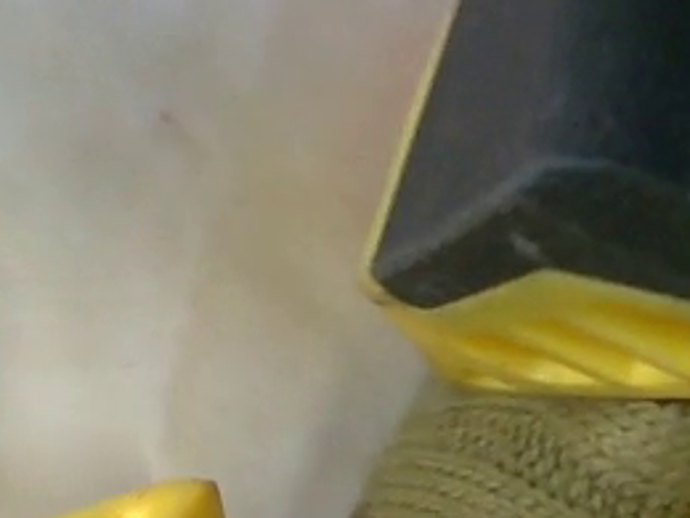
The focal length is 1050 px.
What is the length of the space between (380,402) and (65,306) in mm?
37

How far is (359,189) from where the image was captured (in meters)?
0.121

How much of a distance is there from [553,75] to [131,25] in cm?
6.8

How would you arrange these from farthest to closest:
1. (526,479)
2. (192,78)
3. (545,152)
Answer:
(192,78), (526,479), (545,152)

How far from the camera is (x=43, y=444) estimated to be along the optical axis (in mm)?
104

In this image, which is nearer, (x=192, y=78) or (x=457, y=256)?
(x=457, y=256)

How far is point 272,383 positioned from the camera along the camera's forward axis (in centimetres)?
11.5

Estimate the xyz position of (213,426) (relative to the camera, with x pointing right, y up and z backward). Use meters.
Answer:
(-0.013, -0.017, -0.112)

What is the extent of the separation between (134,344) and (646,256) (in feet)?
0.226

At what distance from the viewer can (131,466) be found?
0.355 ft

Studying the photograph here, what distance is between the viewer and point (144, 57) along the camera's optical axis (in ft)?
0.356

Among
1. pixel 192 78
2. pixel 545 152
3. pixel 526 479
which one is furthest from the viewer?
pixel 192 78

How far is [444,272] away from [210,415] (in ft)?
0.178

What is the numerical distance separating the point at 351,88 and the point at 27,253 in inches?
1.56

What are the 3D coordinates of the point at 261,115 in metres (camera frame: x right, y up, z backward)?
(-0.009, 0.016, -0.115)

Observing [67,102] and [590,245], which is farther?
[67,102]

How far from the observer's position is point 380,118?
12.2 centimetres

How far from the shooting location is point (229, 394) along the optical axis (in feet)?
0.371

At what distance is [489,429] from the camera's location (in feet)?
0.310

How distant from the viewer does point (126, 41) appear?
0.353 feet

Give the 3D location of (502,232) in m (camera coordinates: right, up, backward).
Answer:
(0.008, 0.001, -0.052)

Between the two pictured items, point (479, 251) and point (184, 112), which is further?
point (184, 112)
